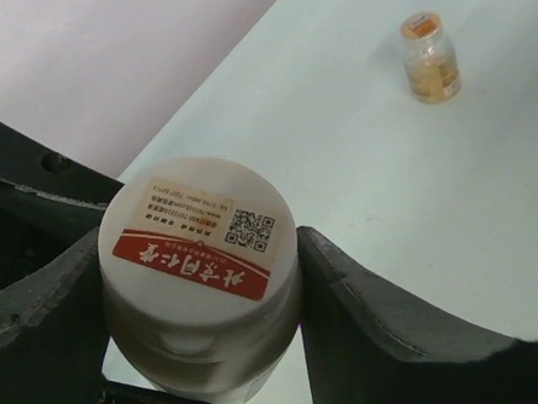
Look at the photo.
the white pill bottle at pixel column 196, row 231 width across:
4.0 centimetres
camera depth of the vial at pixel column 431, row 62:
52.6 centimetres
